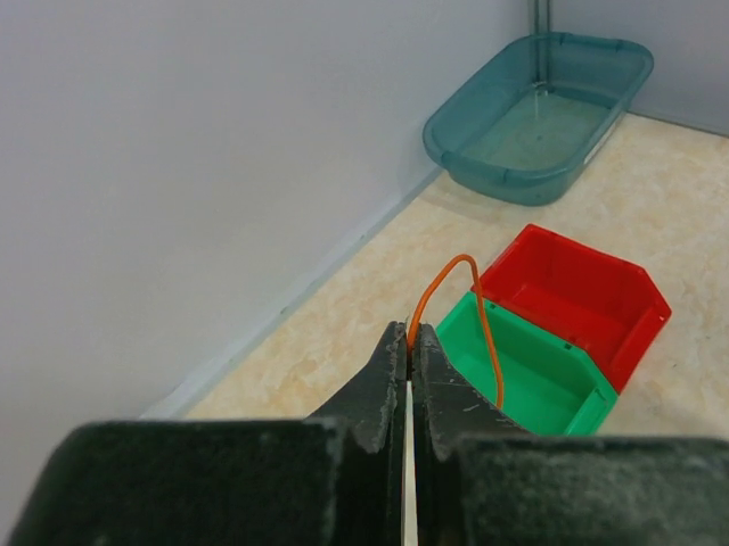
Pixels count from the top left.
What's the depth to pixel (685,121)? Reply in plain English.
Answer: Around 28.2 in.
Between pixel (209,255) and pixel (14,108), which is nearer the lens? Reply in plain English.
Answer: Should be pixel (14,108).
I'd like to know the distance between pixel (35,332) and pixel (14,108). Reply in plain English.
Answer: The distance is about 8.4 in.
